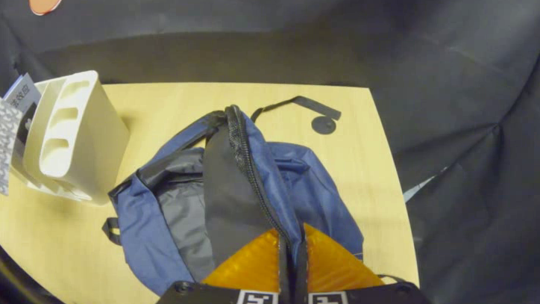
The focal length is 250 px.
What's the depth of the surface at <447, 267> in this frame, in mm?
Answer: 669 mm
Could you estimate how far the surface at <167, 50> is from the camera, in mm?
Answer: 531 mm
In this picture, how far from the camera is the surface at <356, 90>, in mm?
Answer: 617 mm
